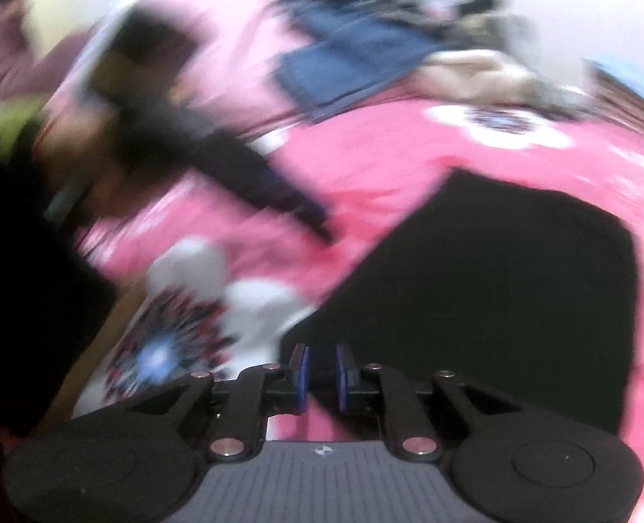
### Does point (62,405) appear deeper in the image than point (397,424)?
A. No B. Yes
B

### the camera and point (480,374) less than 15 inches apart?
A. No B. Yes
B

### Which one is less deep in the scene, point (102,388) or point (563,343)?
A. point (102,388) B. point (563,343)
B

